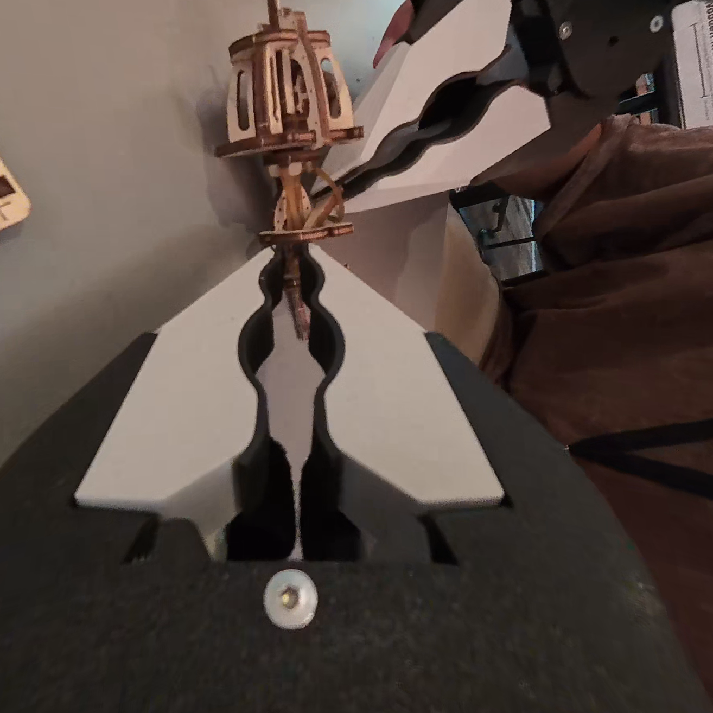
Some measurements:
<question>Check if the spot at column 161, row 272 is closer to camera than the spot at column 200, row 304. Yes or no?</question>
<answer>no</answer>
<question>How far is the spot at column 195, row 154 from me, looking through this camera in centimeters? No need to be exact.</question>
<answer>14 cm</answer>
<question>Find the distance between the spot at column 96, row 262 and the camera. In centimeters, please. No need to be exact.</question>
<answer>11 cm</answer>
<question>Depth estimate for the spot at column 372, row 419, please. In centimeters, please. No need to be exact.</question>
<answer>8 cm</answer>
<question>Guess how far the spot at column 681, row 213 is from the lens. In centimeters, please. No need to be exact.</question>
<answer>40 cm</answer>
